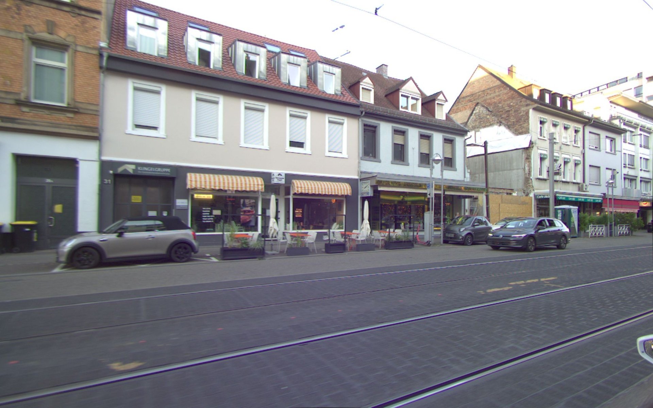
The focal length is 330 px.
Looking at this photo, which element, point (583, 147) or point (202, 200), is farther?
point (583, 147)

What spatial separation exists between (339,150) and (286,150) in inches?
131

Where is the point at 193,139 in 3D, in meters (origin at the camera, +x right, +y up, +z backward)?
(-6.02, 2.86, -14.85)

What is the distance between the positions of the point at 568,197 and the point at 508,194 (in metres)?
6.14

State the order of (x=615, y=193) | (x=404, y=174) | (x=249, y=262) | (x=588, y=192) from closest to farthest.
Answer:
1. (x=249, y=262)
2. (x=404, y=174)
3. (x=588, y=192)
4. (x=615, y=193)

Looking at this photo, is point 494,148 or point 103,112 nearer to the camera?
point 103,112

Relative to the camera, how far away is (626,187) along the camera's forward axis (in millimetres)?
36851

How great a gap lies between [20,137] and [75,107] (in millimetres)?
2003

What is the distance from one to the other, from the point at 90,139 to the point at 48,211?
3.01 m

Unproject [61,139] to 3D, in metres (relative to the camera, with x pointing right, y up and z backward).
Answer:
(-10.01, 2.40, -12.52)

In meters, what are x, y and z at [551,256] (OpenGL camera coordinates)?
(7.35, -1.60, -11.08)

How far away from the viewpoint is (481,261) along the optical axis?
988 centimetres

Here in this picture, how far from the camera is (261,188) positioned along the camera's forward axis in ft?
52.1

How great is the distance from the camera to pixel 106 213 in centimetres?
1322

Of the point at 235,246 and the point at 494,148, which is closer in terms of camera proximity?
the point at 235,246

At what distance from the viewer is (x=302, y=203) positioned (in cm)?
2475

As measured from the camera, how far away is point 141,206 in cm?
1412

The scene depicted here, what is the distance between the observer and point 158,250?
10418 millimetres

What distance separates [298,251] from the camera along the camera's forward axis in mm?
12663

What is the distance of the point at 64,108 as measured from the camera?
12504mm

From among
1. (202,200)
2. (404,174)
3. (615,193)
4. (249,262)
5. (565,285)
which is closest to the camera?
(565,285)

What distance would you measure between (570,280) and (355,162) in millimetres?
13226

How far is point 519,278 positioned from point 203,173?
12.7 metres
